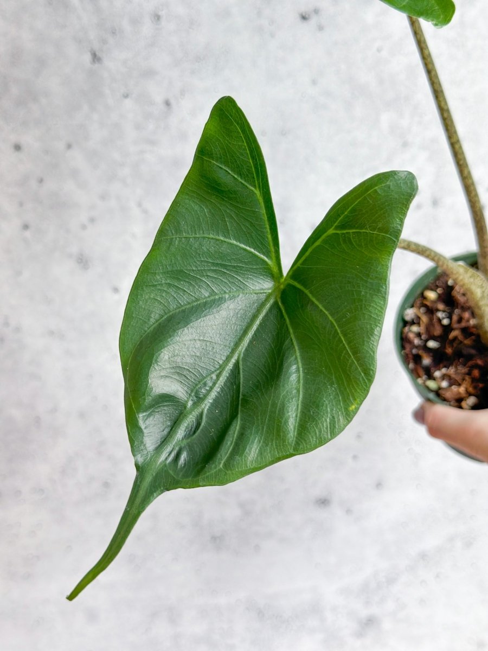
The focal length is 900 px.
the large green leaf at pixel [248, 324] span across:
4 inches
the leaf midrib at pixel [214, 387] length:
4 inches
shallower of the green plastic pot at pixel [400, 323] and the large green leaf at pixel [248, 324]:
The large green leaf
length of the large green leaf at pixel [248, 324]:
9 inches
